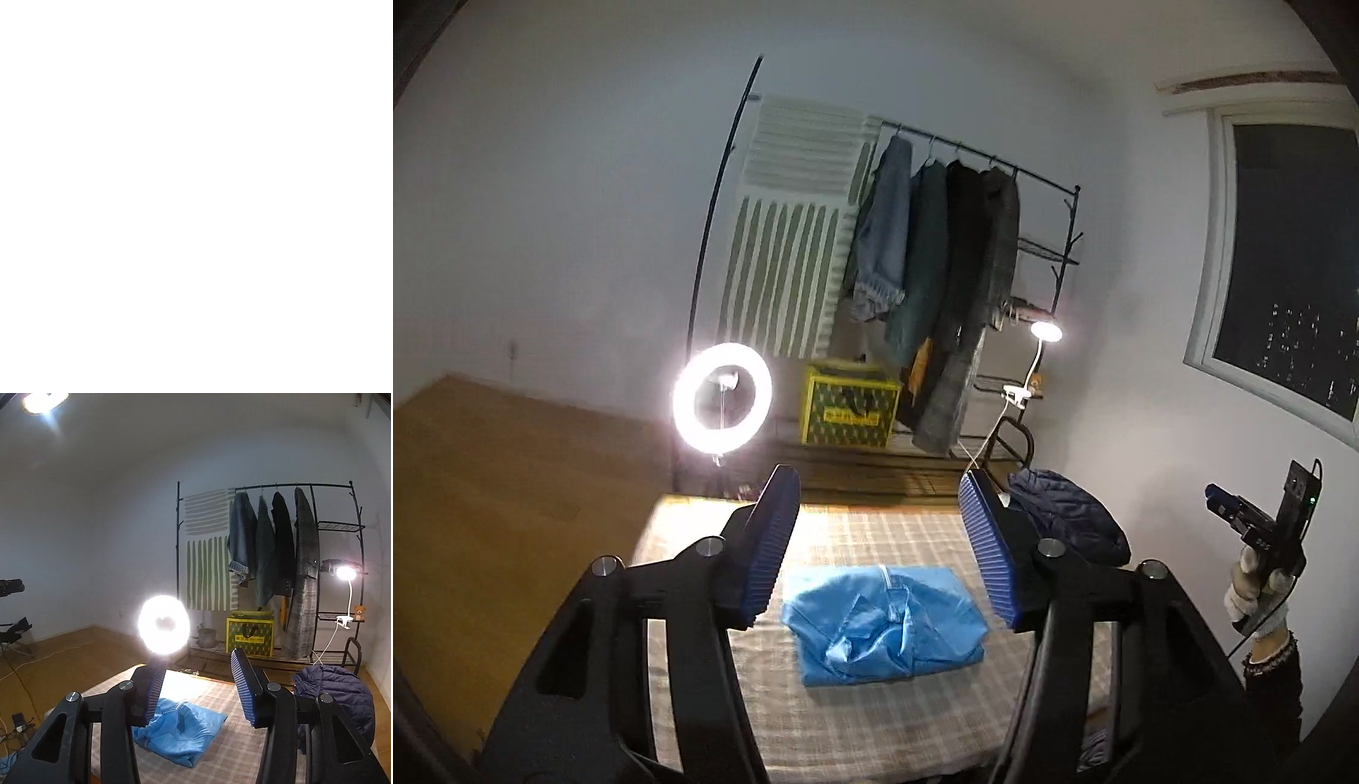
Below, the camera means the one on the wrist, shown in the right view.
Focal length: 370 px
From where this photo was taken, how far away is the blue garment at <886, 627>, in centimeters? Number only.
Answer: 52.2
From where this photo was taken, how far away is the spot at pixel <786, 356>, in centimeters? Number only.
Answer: 131.3
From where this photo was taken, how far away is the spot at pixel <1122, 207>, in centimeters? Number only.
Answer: 148.5
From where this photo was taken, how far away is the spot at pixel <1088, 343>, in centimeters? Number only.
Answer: 172.0
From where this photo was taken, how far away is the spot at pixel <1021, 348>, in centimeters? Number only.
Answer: 159.8
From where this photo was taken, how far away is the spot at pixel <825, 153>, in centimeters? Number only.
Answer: 115.8
